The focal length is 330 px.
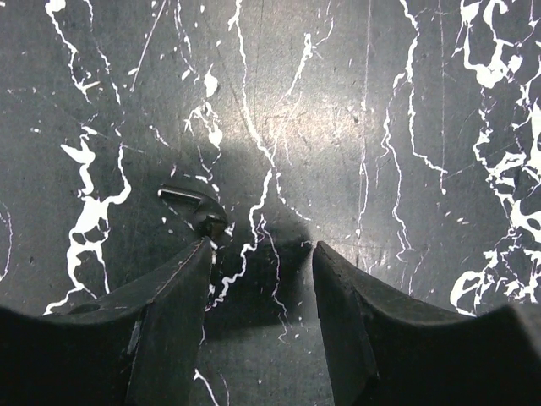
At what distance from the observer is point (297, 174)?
15.1 cm

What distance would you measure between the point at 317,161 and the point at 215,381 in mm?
116

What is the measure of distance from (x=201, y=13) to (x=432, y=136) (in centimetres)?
11.8

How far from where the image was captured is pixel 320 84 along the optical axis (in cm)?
14.7

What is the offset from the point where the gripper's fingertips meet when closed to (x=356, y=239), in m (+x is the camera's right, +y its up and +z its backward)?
(0.046, 0.002, -0.010)

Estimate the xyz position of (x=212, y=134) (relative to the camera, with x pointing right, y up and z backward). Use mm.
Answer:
(-22, 31, -144)

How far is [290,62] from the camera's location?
144 millimetres

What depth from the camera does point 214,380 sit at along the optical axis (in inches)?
6.29

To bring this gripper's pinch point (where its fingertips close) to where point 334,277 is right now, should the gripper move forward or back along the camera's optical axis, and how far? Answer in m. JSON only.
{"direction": "back", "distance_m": 0.047}

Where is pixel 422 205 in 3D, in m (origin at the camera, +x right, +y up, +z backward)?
(0.077, 0.000, -0.161)

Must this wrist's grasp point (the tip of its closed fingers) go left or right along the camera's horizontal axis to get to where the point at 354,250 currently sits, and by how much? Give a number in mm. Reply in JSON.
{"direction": "right", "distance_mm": 45}

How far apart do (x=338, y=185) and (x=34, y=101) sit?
0.440 feet

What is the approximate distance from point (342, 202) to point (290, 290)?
0.049 meters

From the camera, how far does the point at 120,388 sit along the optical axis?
0.209 feet

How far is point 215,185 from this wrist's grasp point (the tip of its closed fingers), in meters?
0.034

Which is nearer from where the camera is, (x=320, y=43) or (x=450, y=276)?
(x=320, y=43)

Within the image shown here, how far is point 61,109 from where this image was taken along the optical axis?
13.5cm

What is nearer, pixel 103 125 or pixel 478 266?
pixel 103 125

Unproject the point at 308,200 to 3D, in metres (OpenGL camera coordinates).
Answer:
(0.021, 0.002, -0.154)

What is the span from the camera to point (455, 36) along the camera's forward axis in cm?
15.2

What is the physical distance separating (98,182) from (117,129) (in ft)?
0.078

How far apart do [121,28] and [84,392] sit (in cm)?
13.4

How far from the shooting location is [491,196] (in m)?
0.166

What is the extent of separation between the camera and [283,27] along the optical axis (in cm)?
14.2
